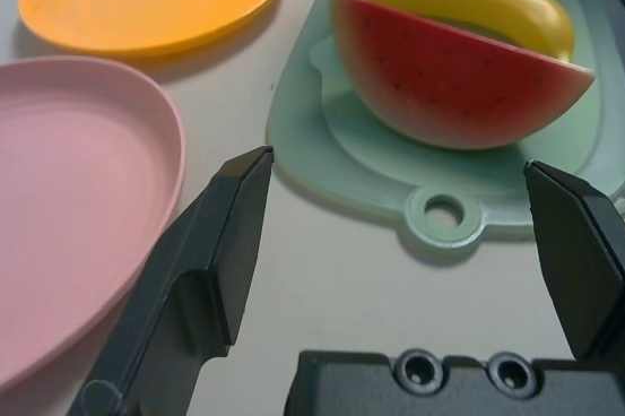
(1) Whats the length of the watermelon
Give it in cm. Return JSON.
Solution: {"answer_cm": 10.9}
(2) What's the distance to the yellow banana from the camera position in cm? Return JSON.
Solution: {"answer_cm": 30.7}
